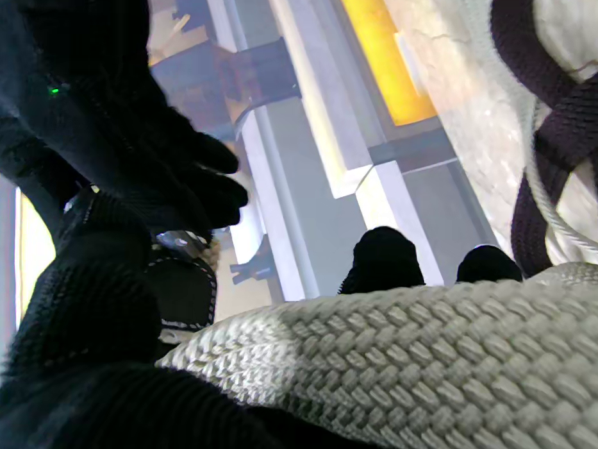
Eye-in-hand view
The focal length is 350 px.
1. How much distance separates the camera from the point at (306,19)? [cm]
58.2 cm.
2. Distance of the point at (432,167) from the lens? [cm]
48.1 cm.
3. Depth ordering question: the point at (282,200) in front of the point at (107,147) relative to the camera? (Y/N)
N.
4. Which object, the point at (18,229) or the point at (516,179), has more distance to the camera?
The point at (18,229).
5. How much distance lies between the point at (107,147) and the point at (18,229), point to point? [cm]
55.8 cm.
